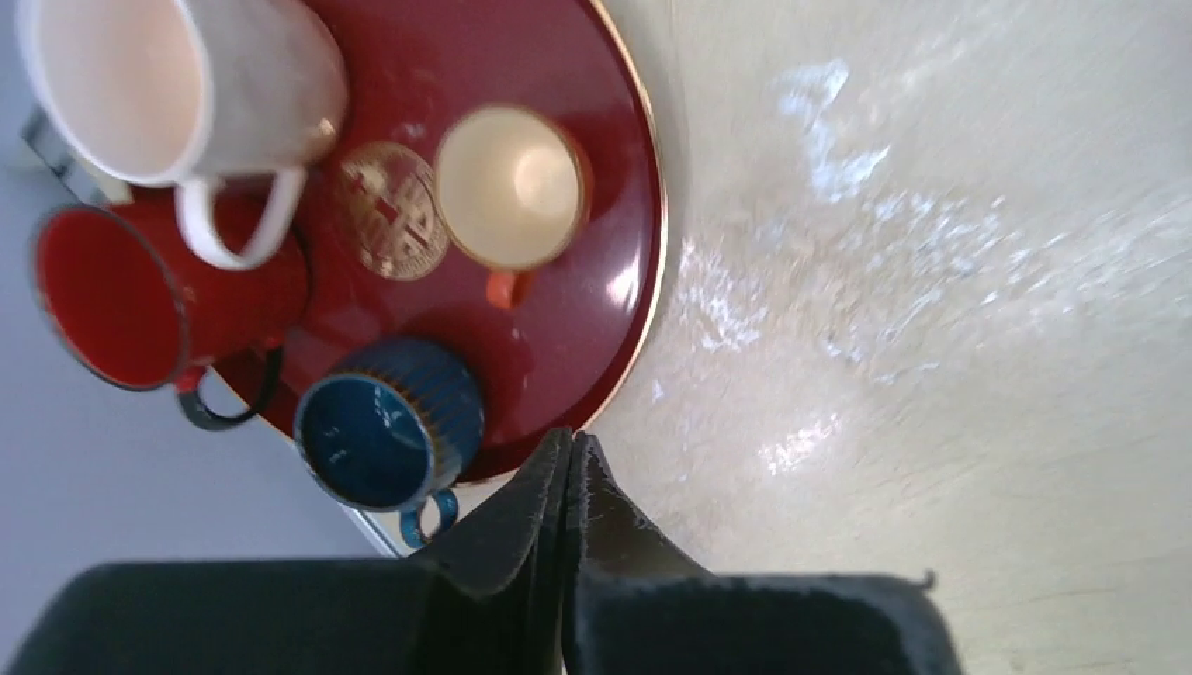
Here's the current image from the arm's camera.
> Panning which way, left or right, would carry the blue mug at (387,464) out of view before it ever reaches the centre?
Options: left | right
right
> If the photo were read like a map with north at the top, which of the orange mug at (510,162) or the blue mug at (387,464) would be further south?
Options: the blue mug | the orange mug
the blue mug
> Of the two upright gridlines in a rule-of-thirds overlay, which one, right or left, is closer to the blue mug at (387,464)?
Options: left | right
left
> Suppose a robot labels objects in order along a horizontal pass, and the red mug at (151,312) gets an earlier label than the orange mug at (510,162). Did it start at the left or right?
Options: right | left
left
